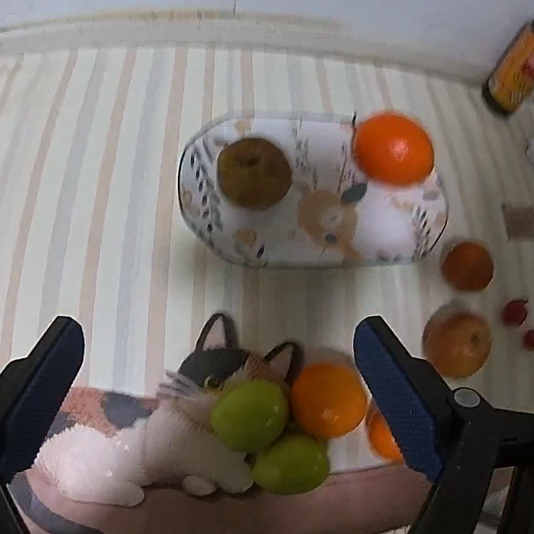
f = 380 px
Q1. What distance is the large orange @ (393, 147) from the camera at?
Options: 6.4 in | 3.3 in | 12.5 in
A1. 12.5 in

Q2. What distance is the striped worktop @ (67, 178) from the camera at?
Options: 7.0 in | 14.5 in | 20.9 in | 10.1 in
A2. 14.5 in

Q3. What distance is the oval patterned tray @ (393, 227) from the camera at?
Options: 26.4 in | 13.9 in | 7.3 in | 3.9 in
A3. 13.9 in

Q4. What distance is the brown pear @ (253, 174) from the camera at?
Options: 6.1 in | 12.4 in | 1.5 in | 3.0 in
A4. 12.4 in

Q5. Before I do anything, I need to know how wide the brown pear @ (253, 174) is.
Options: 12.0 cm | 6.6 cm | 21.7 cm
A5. 6.6 cm

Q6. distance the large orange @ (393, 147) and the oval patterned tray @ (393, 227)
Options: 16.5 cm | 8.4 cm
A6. 8.4 cm

